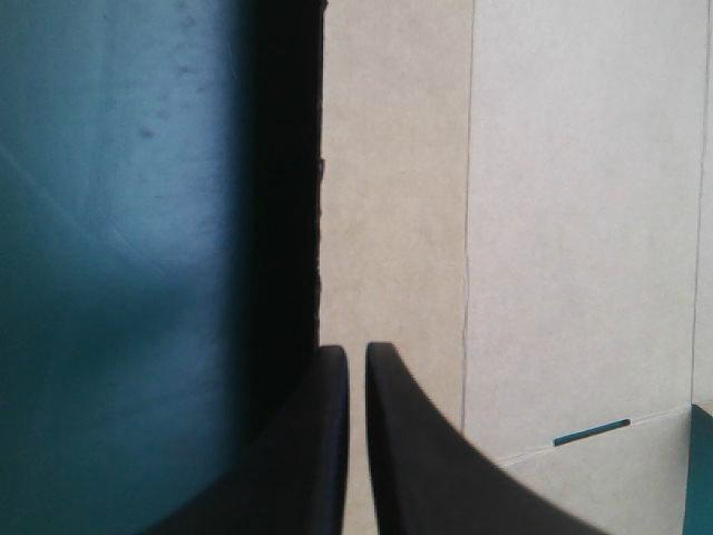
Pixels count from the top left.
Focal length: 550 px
the teal-green cover @ (124, 223) lateral position vs fingertips = 71 millimetres to the left.
the teal-green cover @ (124, 223) up/down offset (gripper frame) = 16 millimetres up.
fingertip plane to the teal-green cover @ (124, 223) = 61 millimetres.
